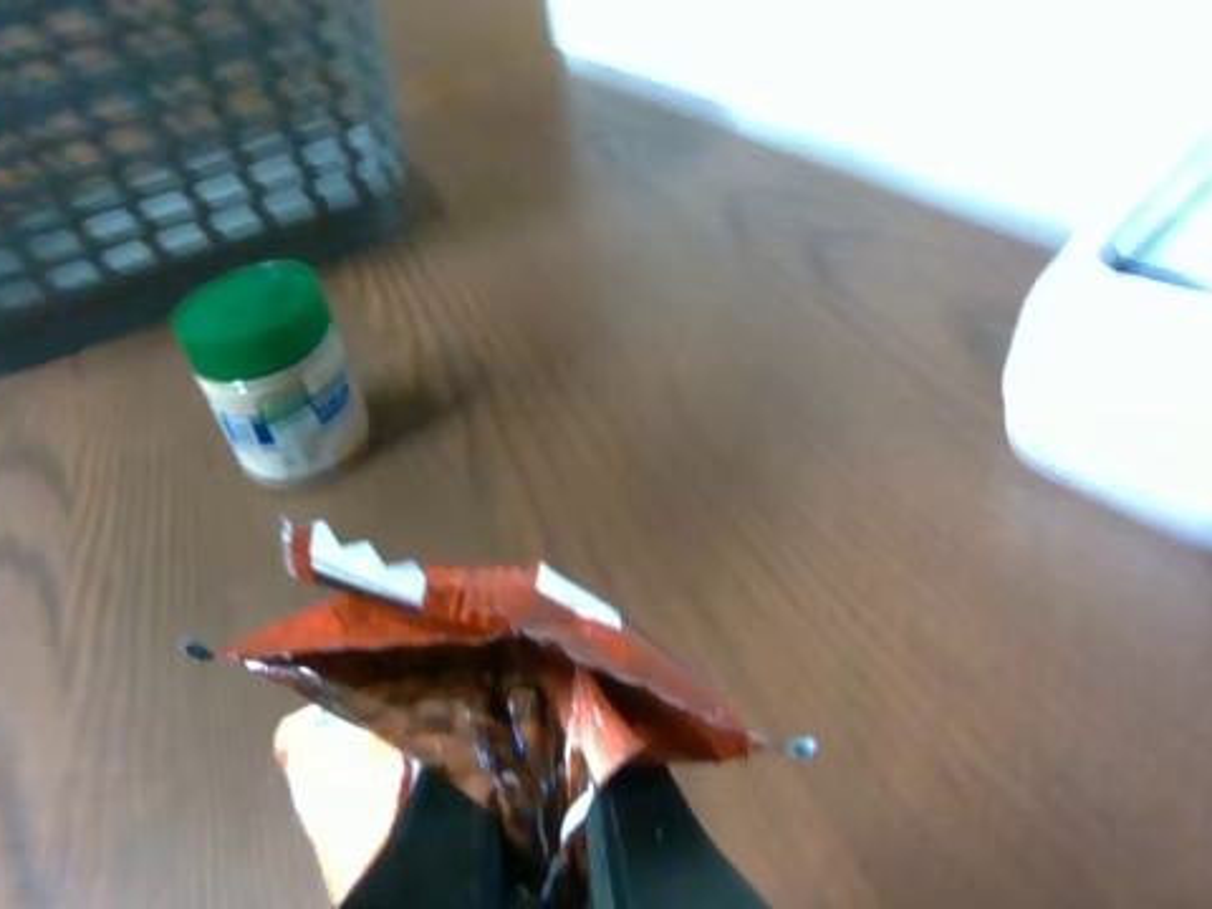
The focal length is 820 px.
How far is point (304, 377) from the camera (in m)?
0.349
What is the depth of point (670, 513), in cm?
32.3
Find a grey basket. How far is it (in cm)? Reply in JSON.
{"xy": [51, 155], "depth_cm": 47.0}
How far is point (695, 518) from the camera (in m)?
0.318
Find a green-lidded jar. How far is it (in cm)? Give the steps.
Position in the image: (253, 324)
Edges: (230, 272), (324, 471)
Size in pixels = √((324 - 230)² + (471 - 272)²) = 220 px
True size ≈ 9.9 cm
Distance from the camera = focal length · true size / size in pixels = 820 · 9.9 / 220 = 36.9 cm
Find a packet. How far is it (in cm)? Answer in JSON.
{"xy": [483, 665], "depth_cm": 8.2}
